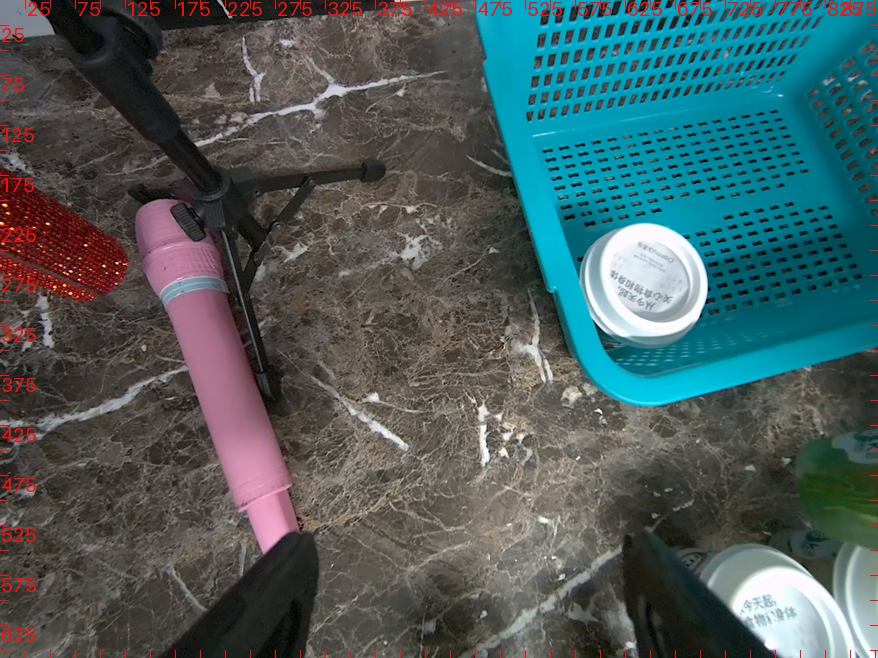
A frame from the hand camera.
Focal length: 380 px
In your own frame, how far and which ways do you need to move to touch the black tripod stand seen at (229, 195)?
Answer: left: 5.5 inches, up: 2.1 inches, forward: 6.7 inches
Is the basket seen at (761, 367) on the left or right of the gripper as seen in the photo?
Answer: right
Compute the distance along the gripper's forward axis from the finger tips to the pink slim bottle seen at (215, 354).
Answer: approx. 5.8 inches
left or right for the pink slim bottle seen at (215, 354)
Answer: left
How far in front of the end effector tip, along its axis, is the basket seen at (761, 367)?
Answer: approx. 3.8 inches
